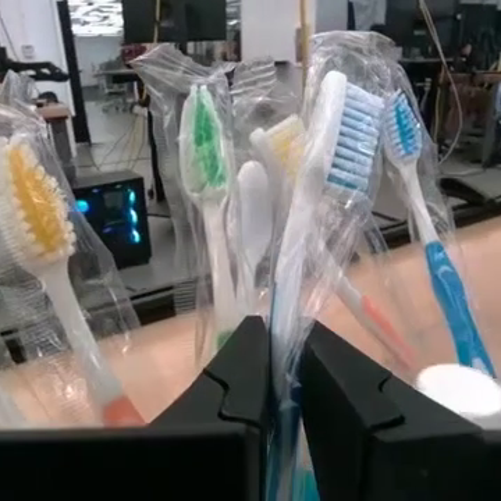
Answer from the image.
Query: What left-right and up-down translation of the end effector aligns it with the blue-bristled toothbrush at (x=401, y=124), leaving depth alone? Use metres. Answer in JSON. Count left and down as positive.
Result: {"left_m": -0.05, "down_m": -0.04}
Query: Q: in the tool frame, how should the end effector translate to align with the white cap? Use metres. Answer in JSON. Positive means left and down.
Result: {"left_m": -0.05, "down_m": 0.02}
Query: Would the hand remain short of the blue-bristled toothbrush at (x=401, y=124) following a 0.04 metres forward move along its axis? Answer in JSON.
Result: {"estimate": true}
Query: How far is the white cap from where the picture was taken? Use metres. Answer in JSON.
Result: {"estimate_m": 0.12}
